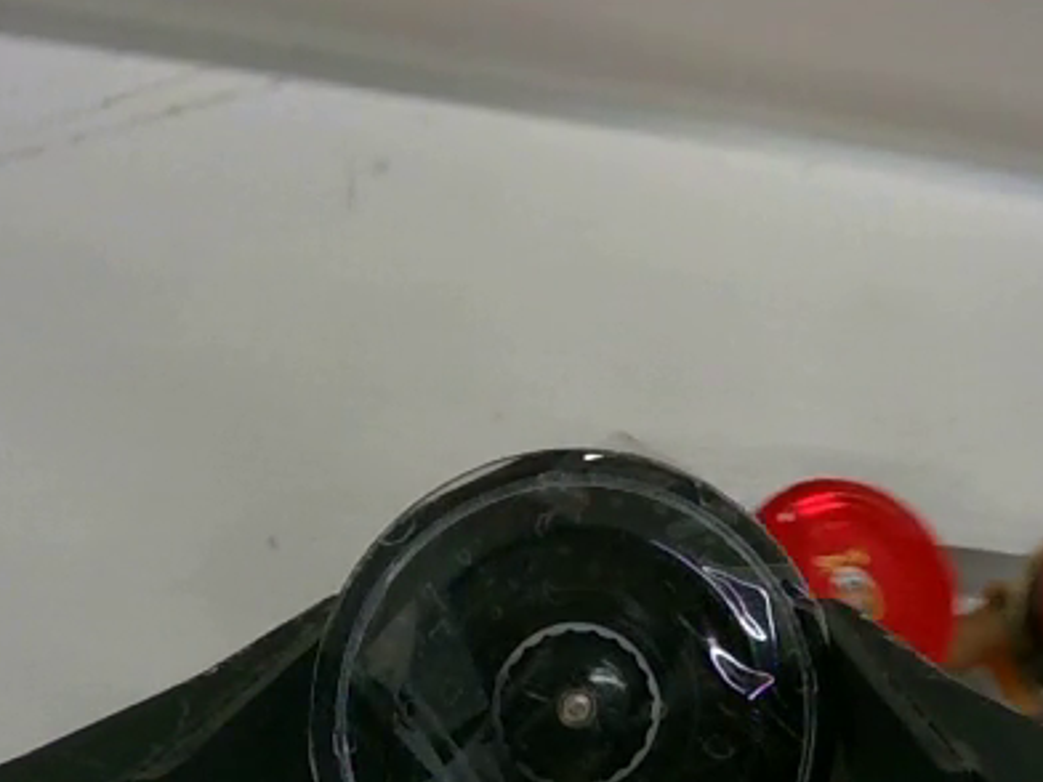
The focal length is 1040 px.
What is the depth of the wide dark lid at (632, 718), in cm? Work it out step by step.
Real size ≈ 5.8 cm
Edge pixels: (317, 718), (818, 718)
Size in pixels = 818 − 317 = 501 px
Distance from the camera = focal length × real size ÷ size in pixels = 1040 × 5.8 ÷ 501 = 12.0 cm
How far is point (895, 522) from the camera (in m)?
0.292
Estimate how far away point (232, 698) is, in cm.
10.1
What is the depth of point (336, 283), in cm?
45.7
